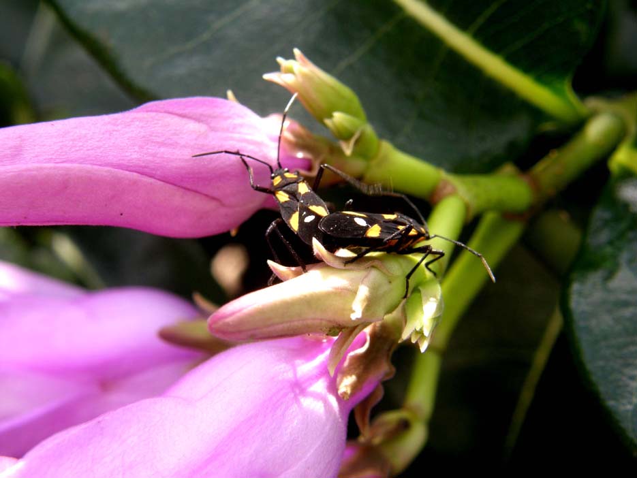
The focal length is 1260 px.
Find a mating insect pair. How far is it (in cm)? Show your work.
Position in the image: (343, 221)
Edge pixels: (194, 156), (494, 278)
Span in pixels = sqrt((494 - 194)**2 + (278 - 156)**2) = 324 px
Actual span ~ 3.4 cm
Distance from the camera = focal length * actual span / span in pixels = 1260 * 3.4 / 324 = 13.2 cm
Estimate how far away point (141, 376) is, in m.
0.157
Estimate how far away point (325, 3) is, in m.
0.163
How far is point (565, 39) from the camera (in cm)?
16.3
